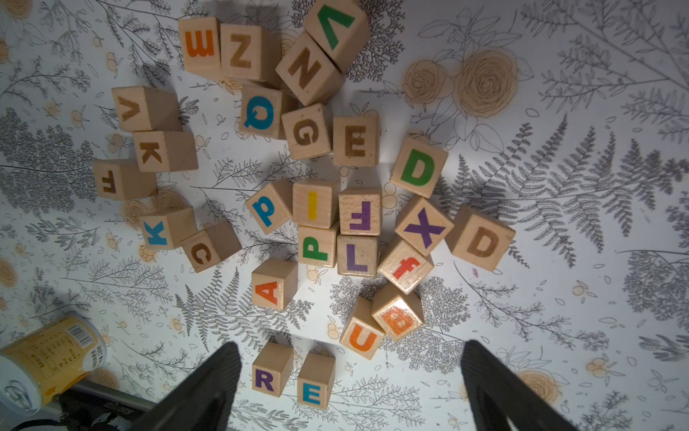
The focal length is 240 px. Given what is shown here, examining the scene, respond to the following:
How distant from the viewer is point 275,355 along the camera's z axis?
0.237 metres

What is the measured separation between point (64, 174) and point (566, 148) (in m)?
0.455

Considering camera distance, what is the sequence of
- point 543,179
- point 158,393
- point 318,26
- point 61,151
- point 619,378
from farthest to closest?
point 158,393 → point 61,151 → point 619,378 → point 543,179 → point 318,26

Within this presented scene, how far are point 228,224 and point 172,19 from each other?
0.526 feet

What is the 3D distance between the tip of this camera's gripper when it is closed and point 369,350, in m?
0.114

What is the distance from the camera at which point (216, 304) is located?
0.837 ft

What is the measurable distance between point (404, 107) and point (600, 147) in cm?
13.0

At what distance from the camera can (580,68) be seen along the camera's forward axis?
152 mm

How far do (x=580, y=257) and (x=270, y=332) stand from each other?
275 mm

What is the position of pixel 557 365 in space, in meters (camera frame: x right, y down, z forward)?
(0.173, 0.115, 0.199)

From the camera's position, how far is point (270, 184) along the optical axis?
17.9cm

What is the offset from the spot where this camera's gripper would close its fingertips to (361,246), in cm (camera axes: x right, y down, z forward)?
(0.9, -3.0, 8.0)

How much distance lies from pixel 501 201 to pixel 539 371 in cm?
14.3

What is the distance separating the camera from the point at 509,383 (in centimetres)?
7.3

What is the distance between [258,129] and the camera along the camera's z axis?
0.557ft

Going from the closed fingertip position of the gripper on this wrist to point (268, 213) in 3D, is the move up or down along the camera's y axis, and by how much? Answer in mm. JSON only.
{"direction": "up", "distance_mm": 53}

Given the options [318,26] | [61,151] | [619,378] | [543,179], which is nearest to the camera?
[318,26]

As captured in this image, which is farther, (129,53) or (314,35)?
(129,53)

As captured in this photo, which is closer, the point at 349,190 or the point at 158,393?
the point at 349,190

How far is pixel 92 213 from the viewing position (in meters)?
0.259

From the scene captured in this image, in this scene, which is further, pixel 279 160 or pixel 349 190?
pixel 279 160

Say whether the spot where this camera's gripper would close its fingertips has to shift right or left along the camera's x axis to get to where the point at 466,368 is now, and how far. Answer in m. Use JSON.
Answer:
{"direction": "right", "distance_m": 0.047}

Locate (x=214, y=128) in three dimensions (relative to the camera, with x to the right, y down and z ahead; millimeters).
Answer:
(-116, -72, 209)

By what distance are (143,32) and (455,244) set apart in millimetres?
295

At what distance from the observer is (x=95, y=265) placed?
10.86 inches

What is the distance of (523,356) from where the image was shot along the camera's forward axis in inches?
7.99

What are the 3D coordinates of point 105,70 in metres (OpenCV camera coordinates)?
(-0.218, -0.122, 0.216)
